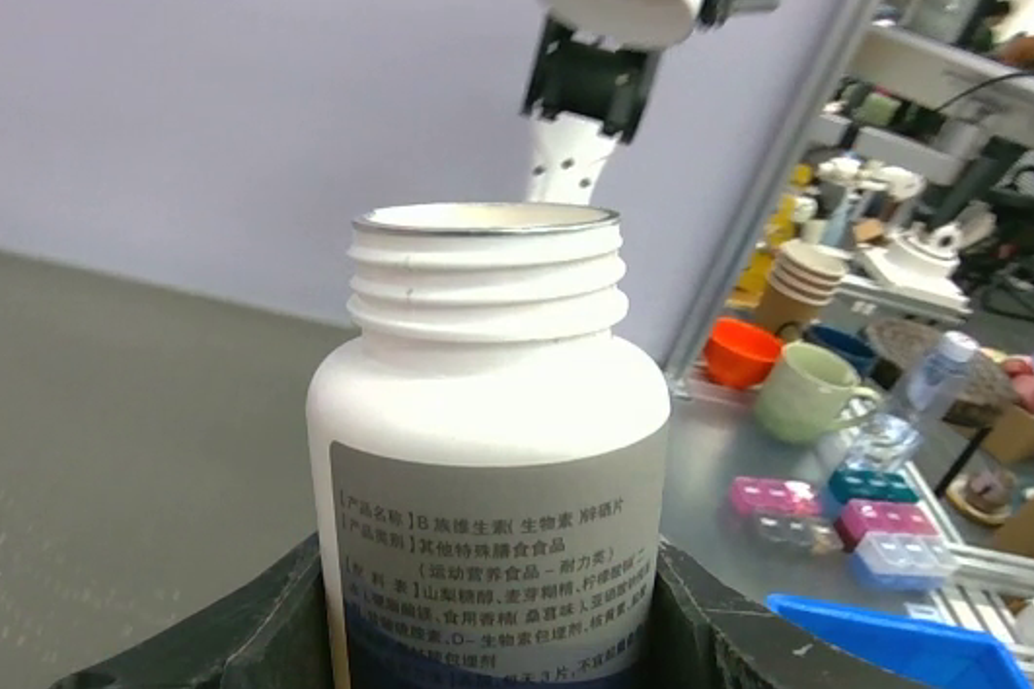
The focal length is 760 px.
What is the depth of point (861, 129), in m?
0.87
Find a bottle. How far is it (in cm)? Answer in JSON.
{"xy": [485, 429], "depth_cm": 8.6}
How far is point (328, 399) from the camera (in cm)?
9.4
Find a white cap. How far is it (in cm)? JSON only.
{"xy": [957, 347], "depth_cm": 77.6}
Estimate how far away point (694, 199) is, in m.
0.81
